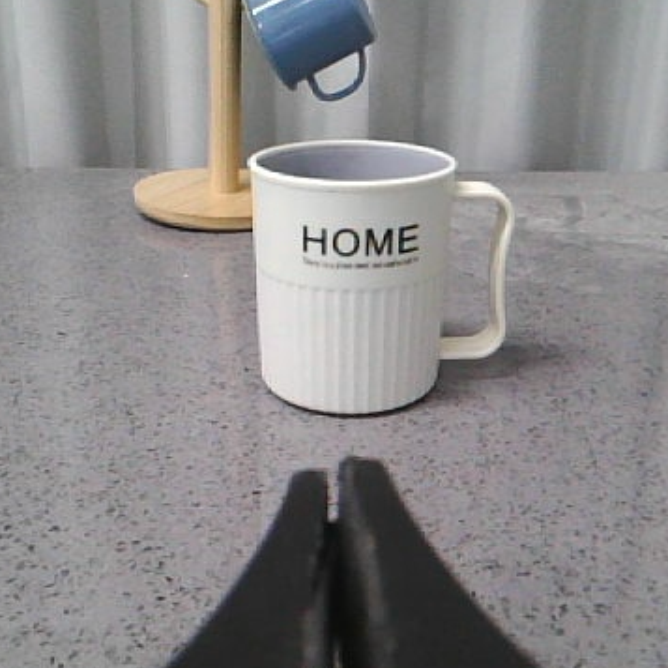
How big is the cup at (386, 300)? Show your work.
Actual size ≈ 11.4 cm
Opposite edges: (378, 141), (392, 407)
Apparent size = √((392 − 378)² + (407 − 141)²) = 266 px
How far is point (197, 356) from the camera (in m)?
0.419
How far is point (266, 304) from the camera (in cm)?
36.7
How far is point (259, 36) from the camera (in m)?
0.588
